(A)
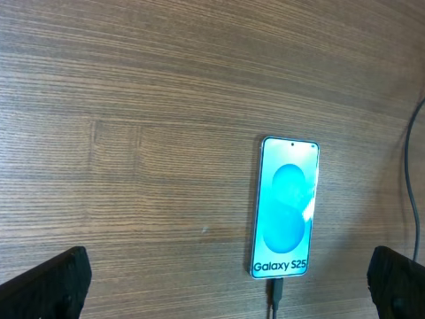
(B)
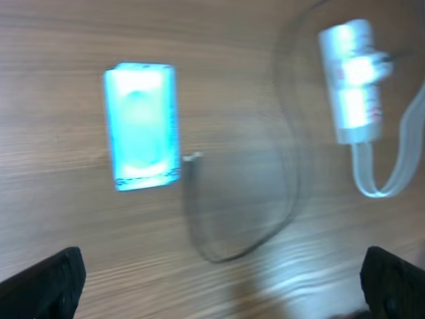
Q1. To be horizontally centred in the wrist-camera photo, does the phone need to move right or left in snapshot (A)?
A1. left

